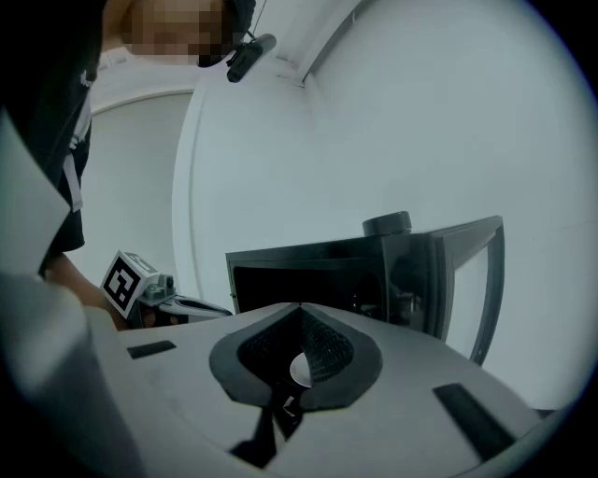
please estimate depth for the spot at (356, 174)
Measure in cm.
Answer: 82 cm or so.
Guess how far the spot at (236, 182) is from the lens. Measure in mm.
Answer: The depth is 755 mm.
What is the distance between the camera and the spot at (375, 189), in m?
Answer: Its depth is about 0.73 m.
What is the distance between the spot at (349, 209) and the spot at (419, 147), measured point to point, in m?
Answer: I'd say 0.53 m.
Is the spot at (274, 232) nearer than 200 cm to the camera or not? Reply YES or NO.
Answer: YES
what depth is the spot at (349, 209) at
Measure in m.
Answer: It's about 0.89 m away.
